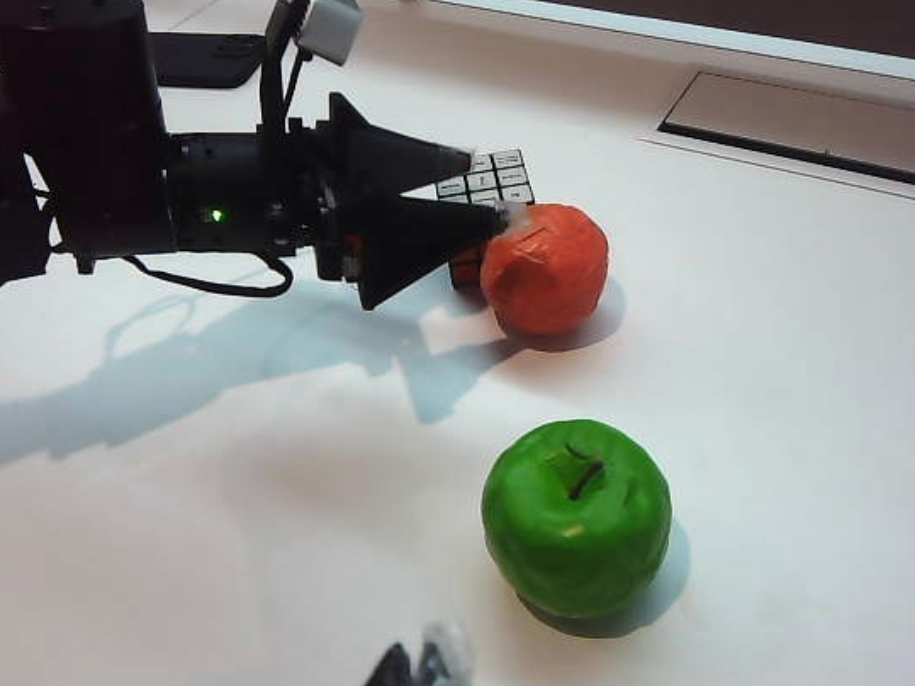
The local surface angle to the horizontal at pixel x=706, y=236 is 0 deg.
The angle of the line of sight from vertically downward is 43 deg.
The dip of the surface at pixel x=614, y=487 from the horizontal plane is 4 deg.
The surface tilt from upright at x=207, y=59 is 89 deg.
